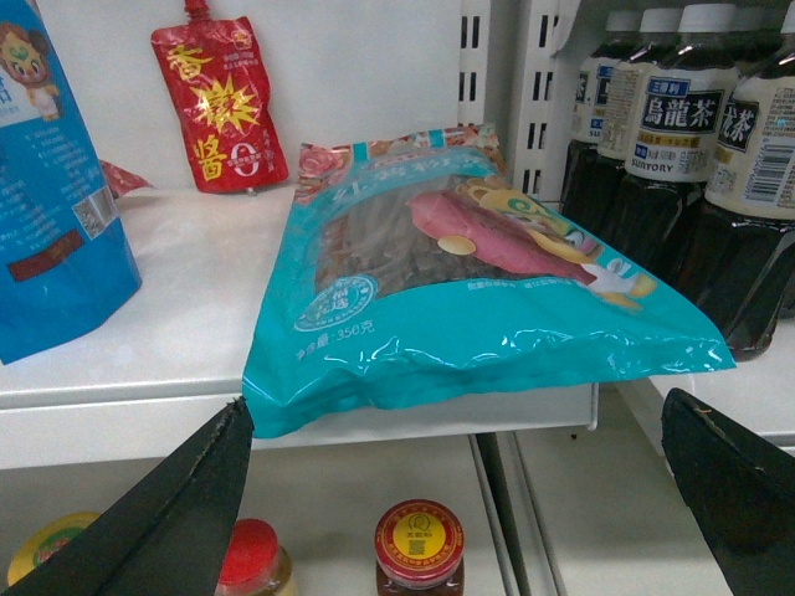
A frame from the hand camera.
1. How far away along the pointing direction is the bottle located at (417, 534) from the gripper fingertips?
Around 17.4 cm.
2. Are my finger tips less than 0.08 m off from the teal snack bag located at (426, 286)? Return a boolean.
False
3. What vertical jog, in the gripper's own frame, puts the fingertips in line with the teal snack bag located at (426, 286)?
3.7 cm down.
